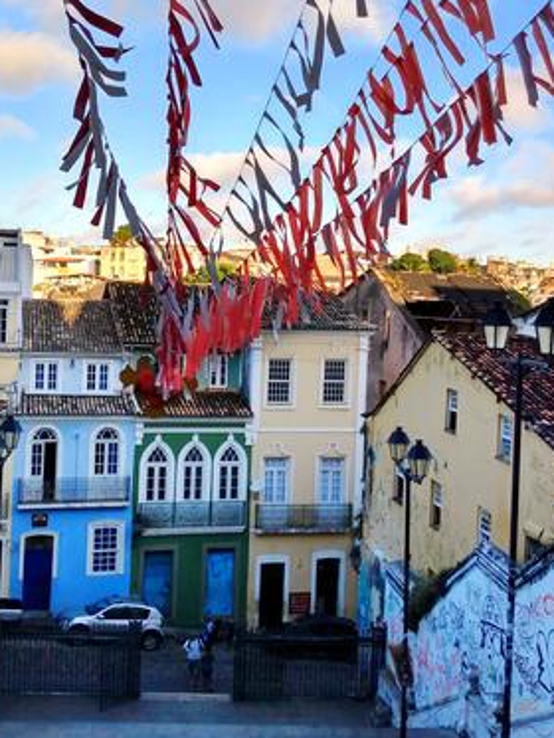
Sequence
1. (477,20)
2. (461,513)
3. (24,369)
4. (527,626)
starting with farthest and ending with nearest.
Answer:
(24,369) > (461,513) > (527,626) > (477,20)

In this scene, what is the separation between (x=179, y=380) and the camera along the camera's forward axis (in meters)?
4.99

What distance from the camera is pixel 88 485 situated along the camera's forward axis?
2572cm

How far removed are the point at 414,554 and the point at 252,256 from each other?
1663cm

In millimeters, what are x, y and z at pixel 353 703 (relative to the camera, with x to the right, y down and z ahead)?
(1508, 6648, 18717)

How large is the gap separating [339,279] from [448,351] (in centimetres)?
1473

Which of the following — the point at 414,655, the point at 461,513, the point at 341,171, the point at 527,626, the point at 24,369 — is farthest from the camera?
the point at 24,369

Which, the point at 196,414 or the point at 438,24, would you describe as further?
the point at 196,414

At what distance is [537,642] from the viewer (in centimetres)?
1115

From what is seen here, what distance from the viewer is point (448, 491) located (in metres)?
18.9

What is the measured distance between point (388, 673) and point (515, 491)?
325 inches

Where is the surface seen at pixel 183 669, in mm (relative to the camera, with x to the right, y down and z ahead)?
(-2226, 7076, 21960)

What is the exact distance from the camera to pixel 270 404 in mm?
27351

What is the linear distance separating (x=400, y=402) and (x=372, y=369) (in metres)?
9.04

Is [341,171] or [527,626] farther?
[527,626]

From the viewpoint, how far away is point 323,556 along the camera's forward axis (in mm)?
27864

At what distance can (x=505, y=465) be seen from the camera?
16.4m

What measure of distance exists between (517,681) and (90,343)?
17.4 metres

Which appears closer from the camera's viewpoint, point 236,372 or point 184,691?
point 184,691

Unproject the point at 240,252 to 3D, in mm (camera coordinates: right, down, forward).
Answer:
(-190, -605, 4713)

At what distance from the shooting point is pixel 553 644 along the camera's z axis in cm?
1071

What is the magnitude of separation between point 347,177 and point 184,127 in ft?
2.56

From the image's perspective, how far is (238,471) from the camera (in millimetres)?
27218
